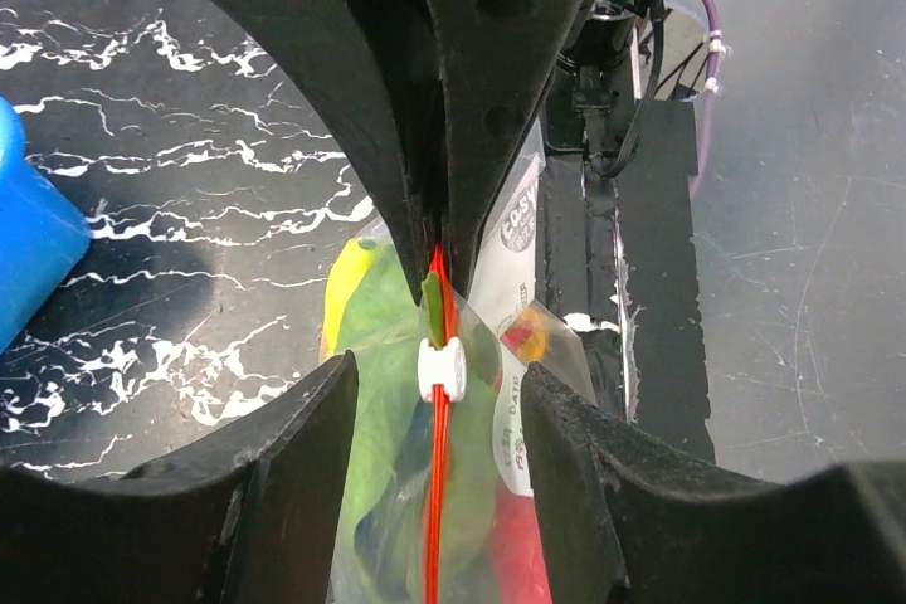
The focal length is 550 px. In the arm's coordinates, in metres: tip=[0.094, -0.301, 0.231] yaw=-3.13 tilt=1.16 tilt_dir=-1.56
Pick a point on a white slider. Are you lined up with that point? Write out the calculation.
White slider: at (441, 369)
Going straight down, the gripper lands at: (435, 375)
Error right in the picture ≈ 0.001 m
Error up in the picture ≈ -0.001 m
Picture right, in the arm's axes = (cos(yaw), sin(yaw)) = (cos(-3.13), sin(-3.13)) = (-1.000, -0.012)
Picture up, in the arm's axes = (-sin(yaw), cos(yaw)) = (0.012, -1.000)
Move = error right × picture right + error up × picture up = 0.001 × (-1.000, -0.012) + (-0.001) × (0.012, -1.000) = (-0.001, 0.001) m
New position = tip + move = (0.094, -0.301) + (-0.001, 0.001) = (0.093, -0.300) m
Distance to move = √((-0.001)² + 0.001²) = 0.001 m
Lined up (within 0.02 m)? 0.001 < 0.02, so yes
